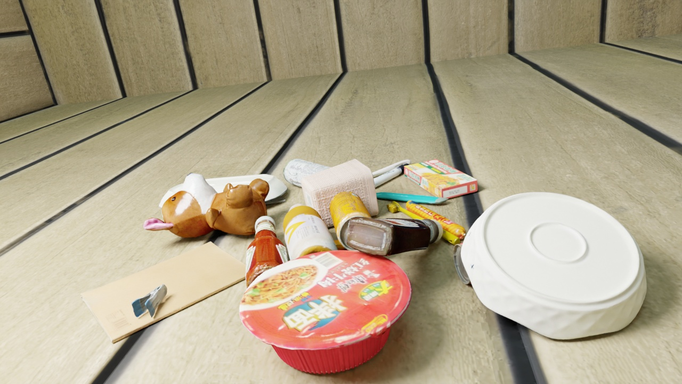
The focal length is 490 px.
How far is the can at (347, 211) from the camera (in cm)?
75.9
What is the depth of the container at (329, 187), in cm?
87.0
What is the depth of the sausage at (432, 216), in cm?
80.2
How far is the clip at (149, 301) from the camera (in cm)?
66.0
